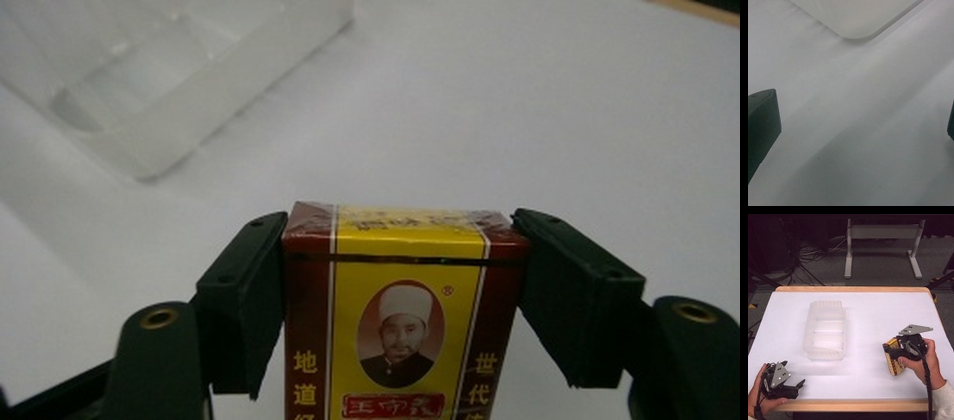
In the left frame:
is the spot at pixel (271, 207) closer than 10 centimeters to the camera
Reply YES or NO.
Answer:
NO
depth of the yellow-and-red box at (402, 316)
Answer:
That's 8.7 centimeters.
Looking at this photo, what's the depth of the spot at pixel (482, 25)?
Answer:
30.9 centimeters or so.
